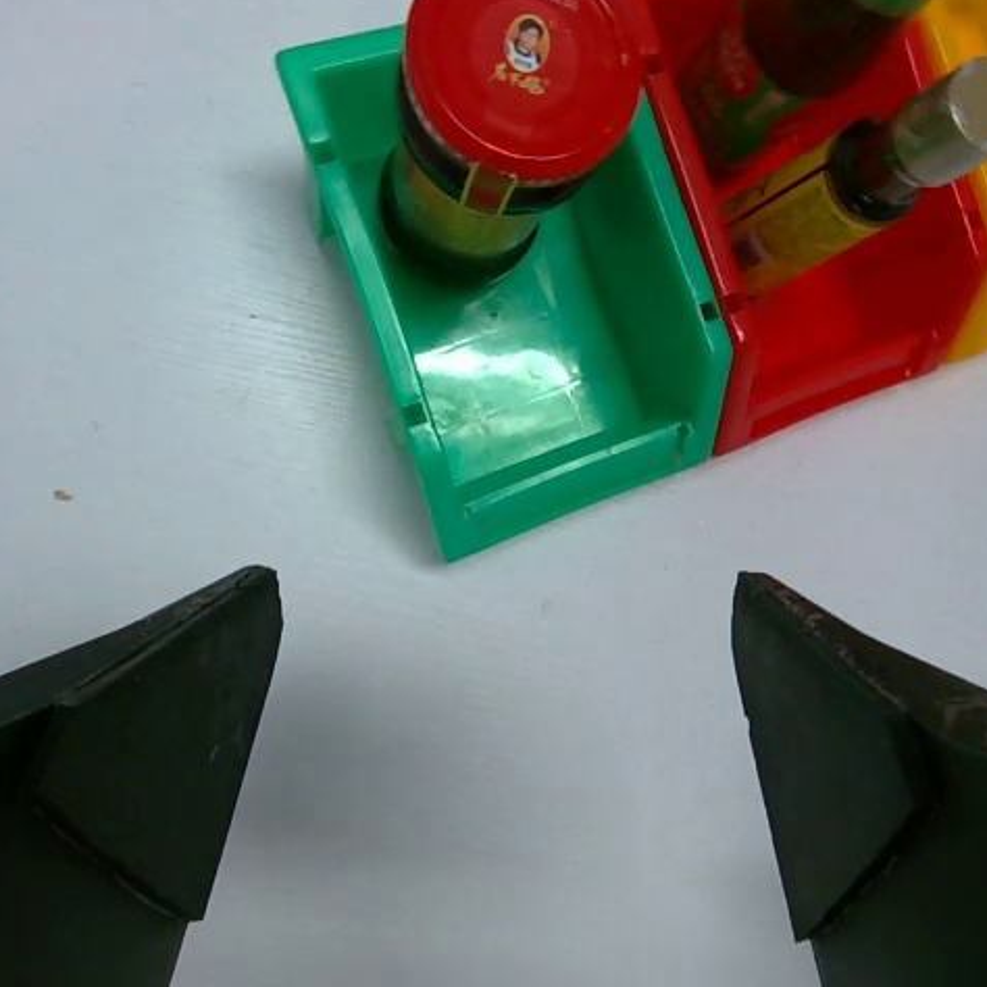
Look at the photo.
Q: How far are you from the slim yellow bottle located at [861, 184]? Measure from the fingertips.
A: About 8.1 inches.
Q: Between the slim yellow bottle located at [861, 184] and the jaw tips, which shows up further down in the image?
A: The jaw tips.
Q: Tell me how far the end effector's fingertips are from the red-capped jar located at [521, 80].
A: About 5.7 inches.
